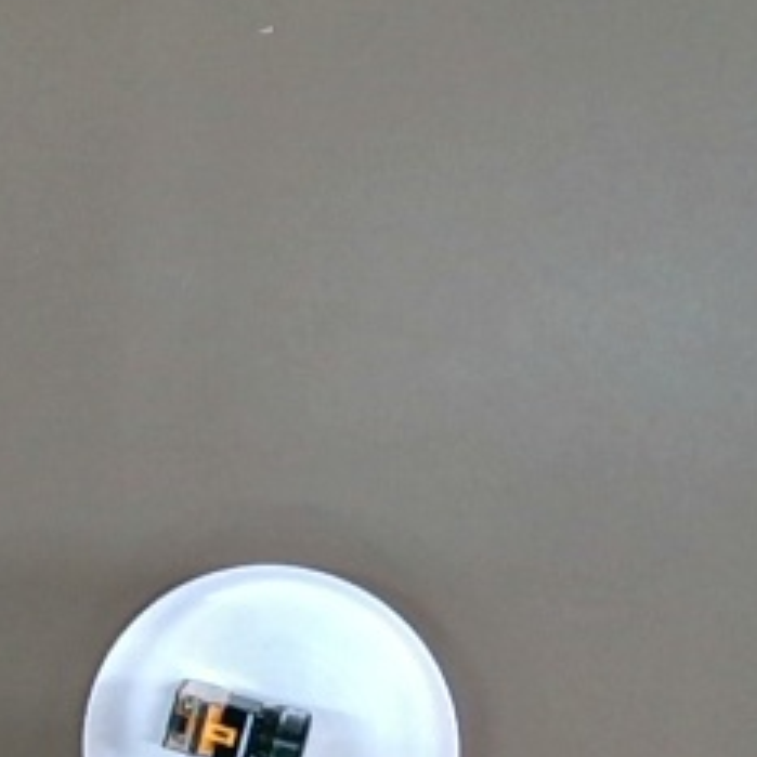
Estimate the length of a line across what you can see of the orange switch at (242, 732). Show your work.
True size ≈ 6.8 cm
Endpoints: (169, 714), (304, 748)
Size in pixels = √((304 - 169)² + (748 - 714)²) = 139 px
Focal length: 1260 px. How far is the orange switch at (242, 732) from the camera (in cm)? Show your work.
Depth = focal length · true size / size in pixels = 1260 · 6.8 / 139 = 61.6 cm
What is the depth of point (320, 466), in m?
0.619
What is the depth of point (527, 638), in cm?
62.5
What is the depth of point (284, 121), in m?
0.602
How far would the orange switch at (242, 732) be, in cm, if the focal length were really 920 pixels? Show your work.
Depth = focal length · true size / size in pixels = 920 · 6.8 / 139 = 45.0 cm
